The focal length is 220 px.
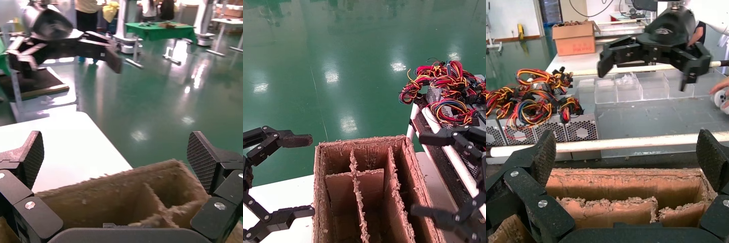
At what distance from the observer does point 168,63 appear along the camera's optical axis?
4.312m

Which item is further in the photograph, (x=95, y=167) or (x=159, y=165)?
(x=95, y=167)

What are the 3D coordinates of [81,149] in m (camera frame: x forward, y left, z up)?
(0.947, 0.176, -0.122)

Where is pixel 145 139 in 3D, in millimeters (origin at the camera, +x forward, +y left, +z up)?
(2226, -233, -179)

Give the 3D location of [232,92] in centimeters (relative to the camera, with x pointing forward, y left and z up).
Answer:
(338.4, -160.7, 42.5)

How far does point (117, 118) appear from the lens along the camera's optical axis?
2.516 meters

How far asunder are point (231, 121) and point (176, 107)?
0.624m

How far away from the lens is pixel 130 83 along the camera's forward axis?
333.8cm

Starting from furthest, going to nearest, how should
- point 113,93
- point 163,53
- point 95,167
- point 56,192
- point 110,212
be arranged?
point 163,53
point 113,93
point 95,167
point 110,212
point 56,192

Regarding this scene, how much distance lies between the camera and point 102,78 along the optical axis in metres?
3.453

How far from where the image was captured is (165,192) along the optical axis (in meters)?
0.527

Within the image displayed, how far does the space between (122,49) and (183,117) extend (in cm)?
278.3

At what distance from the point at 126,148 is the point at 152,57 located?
295.6cm

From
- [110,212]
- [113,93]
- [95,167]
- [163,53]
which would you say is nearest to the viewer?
[110,212]

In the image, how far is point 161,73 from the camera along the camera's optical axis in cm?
380.8

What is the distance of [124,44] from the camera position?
478.5 centimetres

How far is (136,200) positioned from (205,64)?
14.371 feet

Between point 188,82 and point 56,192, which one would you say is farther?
point 188,82

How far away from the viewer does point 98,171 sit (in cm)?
84.7

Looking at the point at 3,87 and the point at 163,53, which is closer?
the point at 3,87

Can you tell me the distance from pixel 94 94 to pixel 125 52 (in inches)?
86.34

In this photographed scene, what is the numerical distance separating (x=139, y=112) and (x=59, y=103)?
1133 millimetres

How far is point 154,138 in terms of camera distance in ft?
7.364
